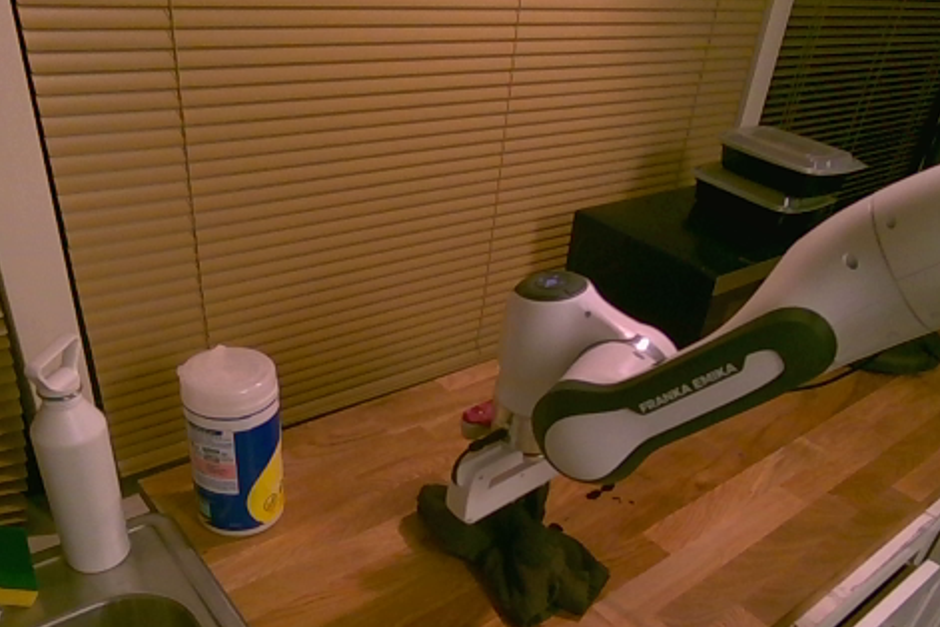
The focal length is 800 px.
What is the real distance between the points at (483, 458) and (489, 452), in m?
0.011
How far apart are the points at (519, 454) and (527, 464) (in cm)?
2.9
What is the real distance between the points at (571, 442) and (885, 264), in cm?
26.1
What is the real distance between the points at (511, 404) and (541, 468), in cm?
11.0
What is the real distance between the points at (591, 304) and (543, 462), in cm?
20.9
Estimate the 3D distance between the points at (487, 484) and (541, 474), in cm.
8.4
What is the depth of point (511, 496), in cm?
85.8
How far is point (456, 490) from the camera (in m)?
0.826
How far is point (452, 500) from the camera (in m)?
0.838
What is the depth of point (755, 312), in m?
0.585
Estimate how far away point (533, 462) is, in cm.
85.6
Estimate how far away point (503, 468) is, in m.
0.820
